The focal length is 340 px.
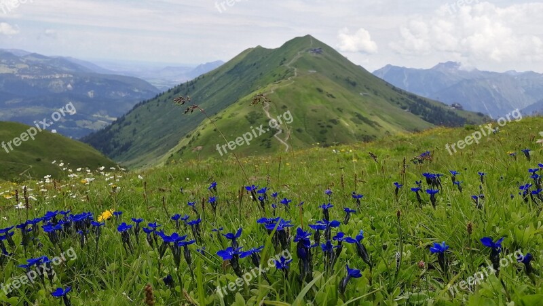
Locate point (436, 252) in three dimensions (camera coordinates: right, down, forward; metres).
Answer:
(1.27, 0.76, 2.62)

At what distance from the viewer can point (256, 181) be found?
936 centimetres

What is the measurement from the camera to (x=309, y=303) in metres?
2.38

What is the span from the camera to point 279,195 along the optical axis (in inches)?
278

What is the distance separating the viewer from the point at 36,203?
7.20 meters

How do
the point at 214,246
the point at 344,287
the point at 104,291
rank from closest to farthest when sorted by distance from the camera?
the point at 344,287, the point at 104,291, the point at 214,246

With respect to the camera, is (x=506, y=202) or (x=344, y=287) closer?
(x=344, y=287)

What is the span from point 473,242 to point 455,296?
1146 millimetres

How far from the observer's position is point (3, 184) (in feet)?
49.4

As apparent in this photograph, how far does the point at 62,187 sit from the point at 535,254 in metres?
9.48

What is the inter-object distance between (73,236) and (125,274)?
1088 mm

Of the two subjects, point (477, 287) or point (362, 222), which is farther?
point (362, 222)

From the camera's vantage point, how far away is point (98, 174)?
12.9 metres

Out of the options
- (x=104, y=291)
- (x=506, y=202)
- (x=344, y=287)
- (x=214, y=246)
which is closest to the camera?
(x=344, y=287)

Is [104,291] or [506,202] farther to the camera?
[506,202]

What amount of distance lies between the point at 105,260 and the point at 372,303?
2.64 metres

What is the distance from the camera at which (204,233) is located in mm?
3990

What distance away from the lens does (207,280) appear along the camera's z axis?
2.97 metres

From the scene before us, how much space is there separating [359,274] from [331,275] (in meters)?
0.36

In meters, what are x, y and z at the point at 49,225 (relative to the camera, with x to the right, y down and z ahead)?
(-2.39, 0.78, 3.67)

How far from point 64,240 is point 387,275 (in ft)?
12.4

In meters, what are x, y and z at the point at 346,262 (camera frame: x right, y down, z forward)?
(0.68, 0.99, 3.08)

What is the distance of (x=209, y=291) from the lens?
2.98 meters
